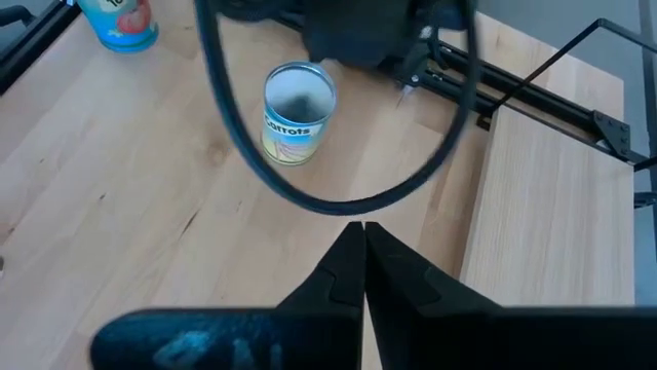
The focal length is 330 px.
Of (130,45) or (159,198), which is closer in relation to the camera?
(159,198)

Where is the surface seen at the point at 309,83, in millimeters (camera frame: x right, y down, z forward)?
(-18, -94, 316)

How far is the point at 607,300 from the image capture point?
1.164 ft

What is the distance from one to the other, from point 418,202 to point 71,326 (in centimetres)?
36.5

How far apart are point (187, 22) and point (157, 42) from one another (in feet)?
0.157

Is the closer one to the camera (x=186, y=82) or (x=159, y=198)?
(x=159, y=198)

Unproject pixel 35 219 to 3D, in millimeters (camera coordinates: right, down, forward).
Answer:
(-276, 35, 311)

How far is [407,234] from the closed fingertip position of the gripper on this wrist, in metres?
0.288

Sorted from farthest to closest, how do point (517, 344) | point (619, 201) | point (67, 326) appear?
1. point (619, 201)
2. point (67, 326)
3. point (517, 344)

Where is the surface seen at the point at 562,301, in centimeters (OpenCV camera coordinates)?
(24.5, 12.4, 34.4)

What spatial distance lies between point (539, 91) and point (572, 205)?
0.185 m

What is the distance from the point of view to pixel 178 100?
0.380 metres

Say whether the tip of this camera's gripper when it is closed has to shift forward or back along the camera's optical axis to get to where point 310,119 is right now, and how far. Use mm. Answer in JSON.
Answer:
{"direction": "forward", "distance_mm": 211}

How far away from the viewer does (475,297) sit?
0.200 ft

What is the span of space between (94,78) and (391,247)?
41.9cm

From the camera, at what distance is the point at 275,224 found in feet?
1.167

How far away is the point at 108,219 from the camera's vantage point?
0.323 metres

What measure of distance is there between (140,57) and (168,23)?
6.1 centimetres

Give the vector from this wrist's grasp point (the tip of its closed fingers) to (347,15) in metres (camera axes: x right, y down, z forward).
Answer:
(-0.001, -0.097, 0.047)

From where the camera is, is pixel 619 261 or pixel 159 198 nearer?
pixel 159 198

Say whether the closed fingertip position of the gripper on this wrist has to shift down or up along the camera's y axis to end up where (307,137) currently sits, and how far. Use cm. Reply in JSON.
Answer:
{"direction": "up", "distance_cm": 6.2}

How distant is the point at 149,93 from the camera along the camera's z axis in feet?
1.236

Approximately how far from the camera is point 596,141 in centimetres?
48.3

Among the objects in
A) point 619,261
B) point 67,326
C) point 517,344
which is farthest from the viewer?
point 619,261

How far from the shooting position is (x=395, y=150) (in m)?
0.419

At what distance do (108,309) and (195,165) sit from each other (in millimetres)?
157

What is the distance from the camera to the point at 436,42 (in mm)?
457
